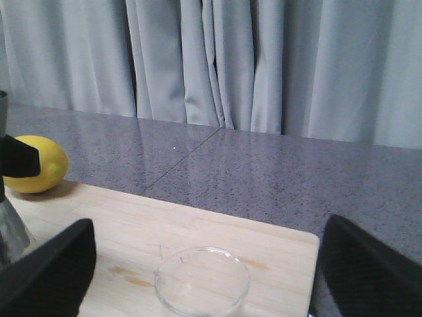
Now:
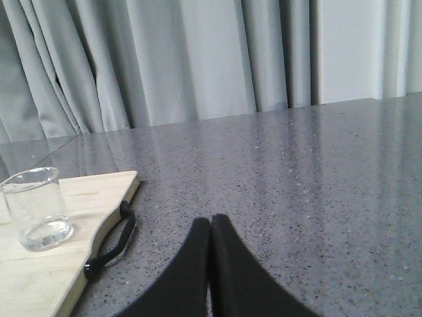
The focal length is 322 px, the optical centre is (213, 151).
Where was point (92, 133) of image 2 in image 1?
[236, 130]
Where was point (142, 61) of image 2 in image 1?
[323, 55]
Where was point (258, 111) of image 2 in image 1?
out of view
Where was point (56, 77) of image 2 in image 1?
[214, 60]
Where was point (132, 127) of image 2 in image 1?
[283, 132]
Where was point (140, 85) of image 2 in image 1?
[309, 84]
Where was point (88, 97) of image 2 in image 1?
[243, 87]
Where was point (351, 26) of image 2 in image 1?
out of view
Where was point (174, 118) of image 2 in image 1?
[343, 133]
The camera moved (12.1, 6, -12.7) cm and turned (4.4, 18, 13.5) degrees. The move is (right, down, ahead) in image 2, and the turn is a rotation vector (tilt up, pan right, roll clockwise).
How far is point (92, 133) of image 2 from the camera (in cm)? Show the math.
Match in image 1: (236, 130)
Lens distortion: small
Corrected for the turn = (236, 130) rotated by (-4.4, -18, -13.5) degrees = (131, 162)
Parallax in x = 131 - 92 = 39 px
Pixels from centre = 131 - 213 = -82 px
Depth = (focal length · move right - pixels from centre · move ahead) / parallax = (322 · 12.1 - (-82) · (-12.7)) / 39 = (3896.2 - 1041.4) / 39 = 2854.8 / 39 = 73.2 cm
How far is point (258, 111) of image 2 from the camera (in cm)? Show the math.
Match in image 1: out of view, so can't triangulate
Depth by eye ≈ 75.0 cm
